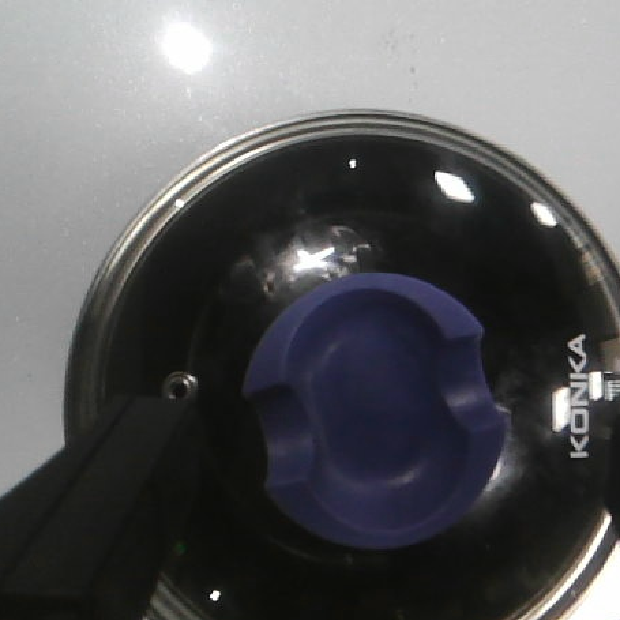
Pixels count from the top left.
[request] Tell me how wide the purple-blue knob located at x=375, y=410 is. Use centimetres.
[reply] 5.1 centimetres or so.
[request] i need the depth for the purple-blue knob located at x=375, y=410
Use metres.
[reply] About 0.151 metres from the camera.
